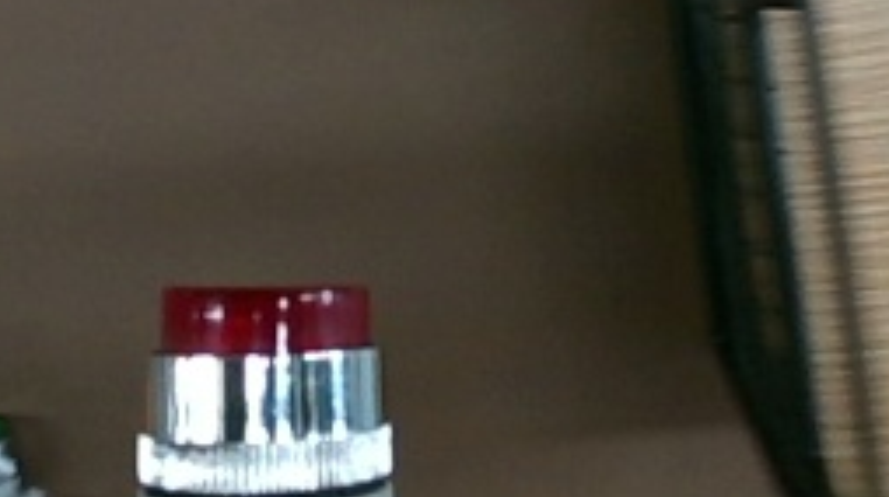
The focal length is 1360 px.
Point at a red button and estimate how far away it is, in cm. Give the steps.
Position in the image: (201, 316)
Edge pixels: (162, 322), (369, 322)
Apparent span = 369 - 162 = 207 px
Physical span: about 2.3 cm
Depth = focal length * physical span / apparent span = 1360 * 2.3 / 207 = 15.1 cm
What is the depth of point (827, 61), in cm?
28.7
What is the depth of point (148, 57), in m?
0.472
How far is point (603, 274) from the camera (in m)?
0.457
